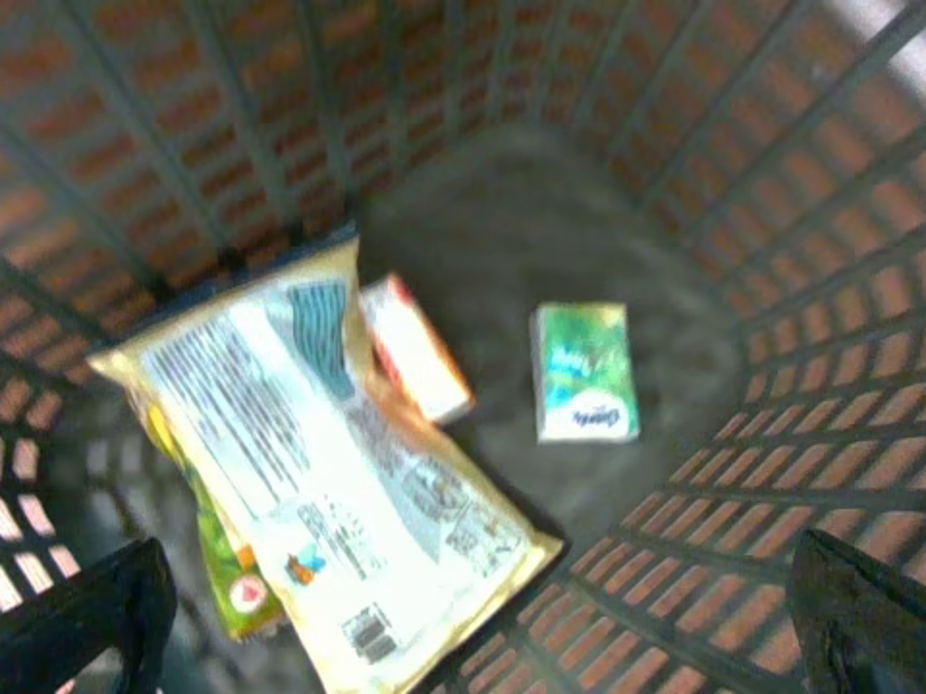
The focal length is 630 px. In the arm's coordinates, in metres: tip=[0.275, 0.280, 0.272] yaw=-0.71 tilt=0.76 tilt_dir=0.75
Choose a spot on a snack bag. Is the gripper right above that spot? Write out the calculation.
Snack bag: at (396, 548)
Where the gripper would land: (434, 550)
Offset right in the picture ≈ -0.017 m
Offset up in the picture ≈ 0.001 m
Picture right, in the arm's axes = (cos(yaw), sin(yaw)) = (cos(-0.71), sin(-0.71)) = (0.758, -0.652)
Picture up, in the arm's axes = (-sin(yaw), cos(yaw)) = (0.652, 0.758)
Move = offset right × picture right + offset up × picture up = -0.017 × (0.758, -0.652) + 0.001 × (0.652, 0.758) = (-0.012, 0.012) m
New position = tip + move = (0.275, 0.280) + (-0.012, 0.012) = (0.263, 0.292) m
Distance to move = √((-0.012)² + 0.012²) = 0.017 m
Lined up (within 0.02 m)? 0.017 < 0.02, so yes
